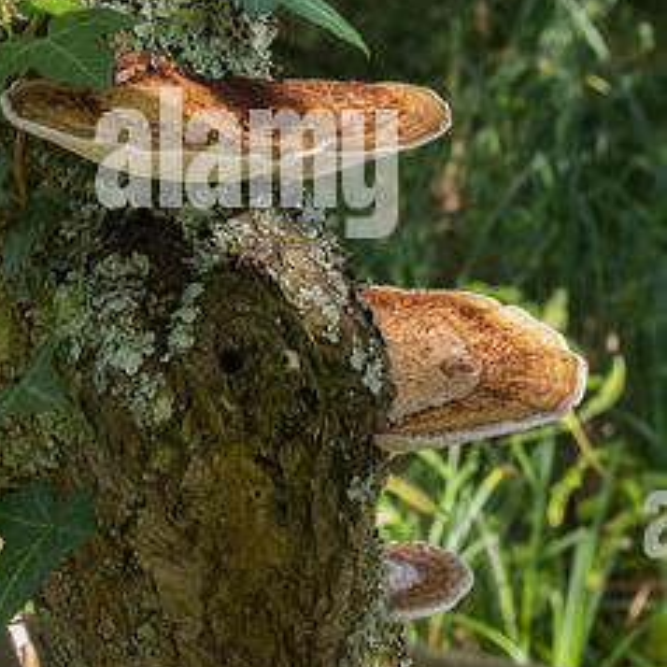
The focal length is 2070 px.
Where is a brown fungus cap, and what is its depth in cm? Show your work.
Pixel: (228, 113)
Edges: (4, 102), (447, 124)
Apparent span = √((447 - 4)² + (124 - 102)²) = 444 px
True span ≈ 14.0 cm
Depth = focal length × true span / apparent span = 2070 × 14.0 / 444 = 65.3 cm
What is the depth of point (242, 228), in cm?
69.1
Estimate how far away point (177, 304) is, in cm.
66.7
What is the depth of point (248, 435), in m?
0.65
